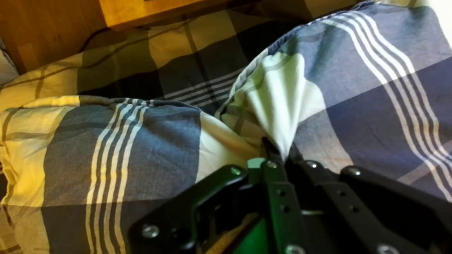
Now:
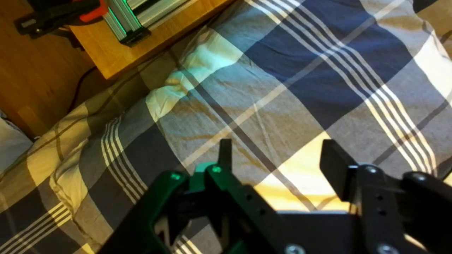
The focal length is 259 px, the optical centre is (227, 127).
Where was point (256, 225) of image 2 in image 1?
on the gripper
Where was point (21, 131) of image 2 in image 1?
[14, 67]
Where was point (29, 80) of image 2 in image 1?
[40, 20]
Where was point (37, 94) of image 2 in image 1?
[44, 36]
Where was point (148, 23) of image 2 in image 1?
out of view
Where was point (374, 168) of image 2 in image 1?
on the gripper
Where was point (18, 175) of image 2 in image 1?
out of view
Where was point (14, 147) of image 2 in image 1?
[1, 81]
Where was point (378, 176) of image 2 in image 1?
on the gripper
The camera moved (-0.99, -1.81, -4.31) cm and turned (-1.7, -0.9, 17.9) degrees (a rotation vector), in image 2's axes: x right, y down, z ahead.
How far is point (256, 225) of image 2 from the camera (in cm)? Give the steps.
In image 1: it moves with the camera, so can't triangulate
Depth by eye: about 8.0 cm
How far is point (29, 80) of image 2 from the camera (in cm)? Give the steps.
In image 1: (40, 20)
Lens distortion: small
Without the rotation = (40, 20) rotated by (1.7, 0.9, -17.9) degrees = (20, 75)
Shift in x = 20 - 29 = -9 px, too small to triangulate
Depth by eye: about 118.3 cm
